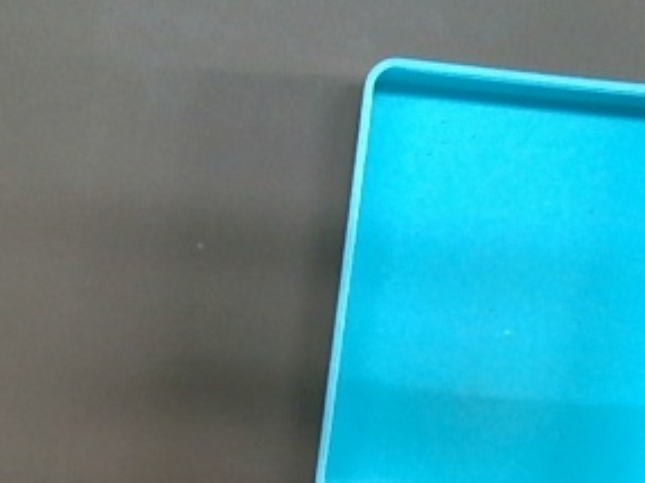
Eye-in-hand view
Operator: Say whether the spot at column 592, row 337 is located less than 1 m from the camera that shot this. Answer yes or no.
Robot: yes
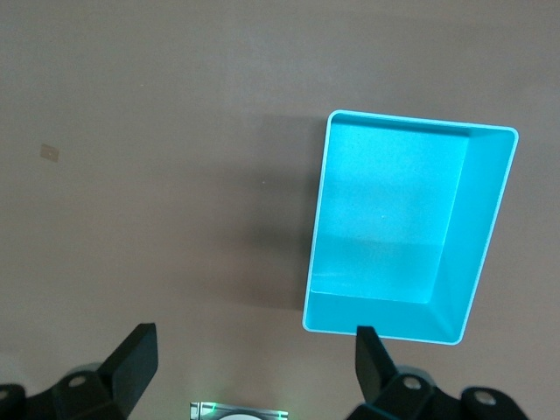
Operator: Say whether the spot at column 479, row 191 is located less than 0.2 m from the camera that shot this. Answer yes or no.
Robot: no
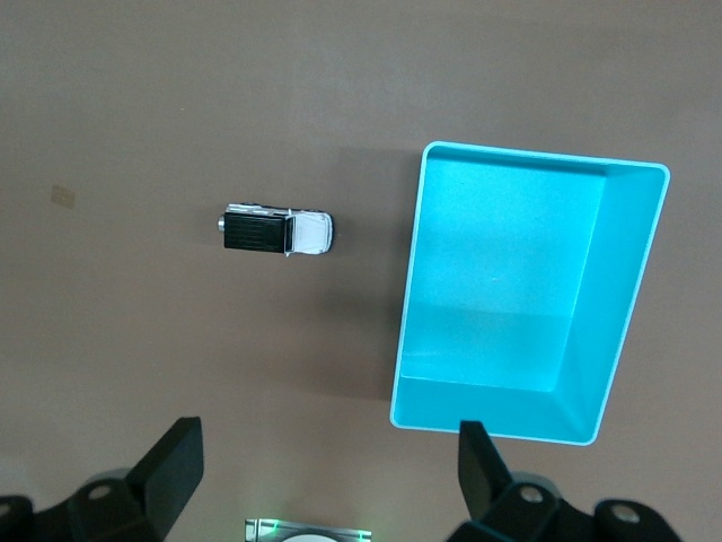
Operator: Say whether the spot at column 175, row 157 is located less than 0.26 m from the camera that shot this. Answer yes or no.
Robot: no
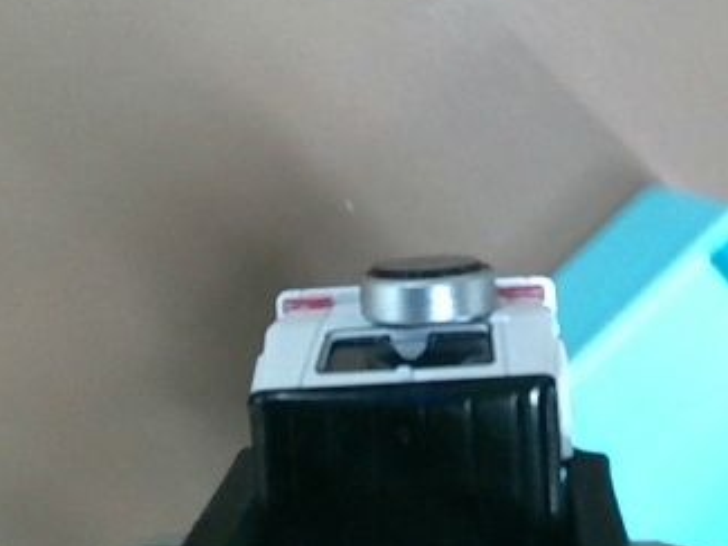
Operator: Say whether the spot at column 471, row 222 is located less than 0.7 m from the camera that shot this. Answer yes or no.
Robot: yes
